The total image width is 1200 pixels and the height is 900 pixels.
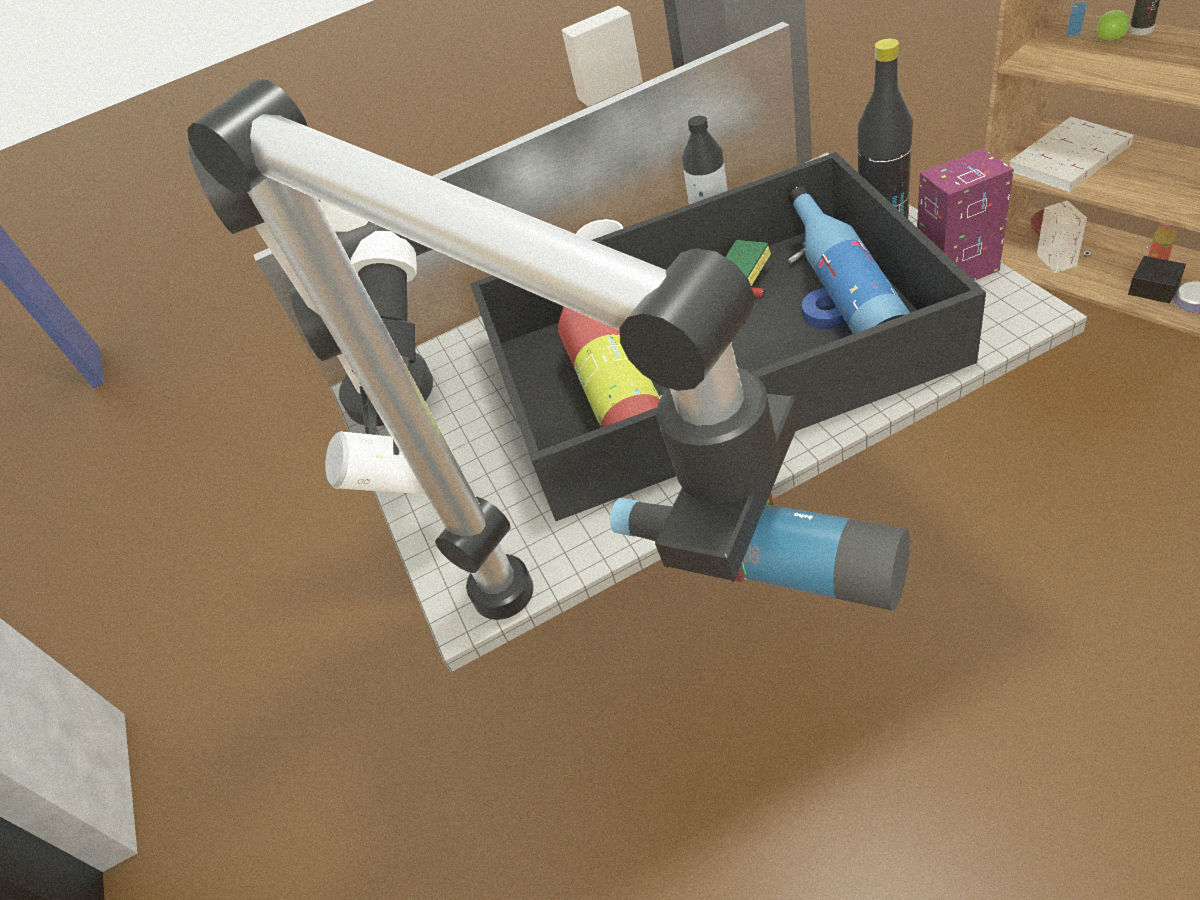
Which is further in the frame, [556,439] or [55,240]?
[55,240]

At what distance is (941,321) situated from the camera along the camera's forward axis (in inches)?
44.62

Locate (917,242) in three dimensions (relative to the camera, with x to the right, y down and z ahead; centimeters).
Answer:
(42.9, -28.0, 122.1)

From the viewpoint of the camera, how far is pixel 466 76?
4028 mm

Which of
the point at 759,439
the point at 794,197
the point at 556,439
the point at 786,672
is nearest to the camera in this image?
the point at 759,439

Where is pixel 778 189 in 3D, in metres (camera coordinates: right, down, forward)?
(0.276, -0.403, 1.399)

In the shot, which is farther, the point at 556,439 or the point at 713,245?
the point at 713,245

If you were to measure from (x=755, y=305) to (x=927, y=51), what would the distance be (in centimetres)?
251.2

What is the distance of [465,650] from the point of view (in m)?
1.076

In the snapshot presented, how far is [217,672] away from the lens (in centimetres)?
210.7

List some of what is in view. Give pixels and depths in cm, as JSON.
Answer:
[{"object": "bottle", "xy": [804, 551], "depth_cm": 65.5}]

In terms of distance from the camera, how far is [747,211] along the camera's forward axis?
1410 mm

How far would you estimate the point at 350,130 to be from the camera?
12.814ft

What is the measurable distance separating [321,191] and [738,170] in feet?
3.972

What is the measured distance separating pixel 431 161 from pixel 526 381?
8.161ft

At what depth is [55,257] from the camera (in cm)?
368.7

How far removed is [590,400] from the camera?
121.7 centimetres

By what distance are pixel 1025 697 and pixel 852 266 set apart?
944 millimetres
